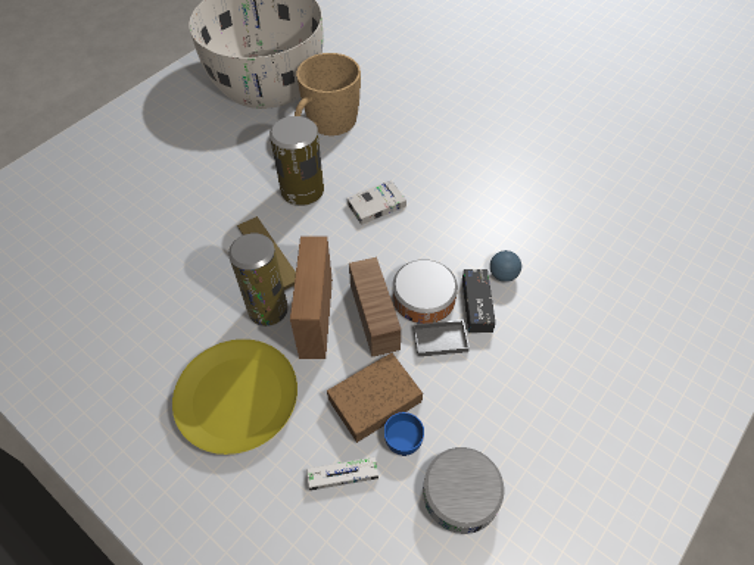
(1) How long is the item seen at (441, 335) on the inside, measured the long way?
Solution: 62 mm
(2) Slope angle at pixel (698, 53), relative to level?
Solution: 0°
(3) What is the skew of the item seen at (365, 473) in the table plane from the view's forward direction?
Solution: 81°
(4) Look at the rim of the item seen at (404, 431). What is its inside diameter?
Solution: 44 mm
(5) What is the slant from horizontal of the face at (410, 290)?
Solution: 0°
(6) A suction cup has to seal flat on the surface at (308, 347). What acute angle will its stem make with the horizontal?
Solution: 0°
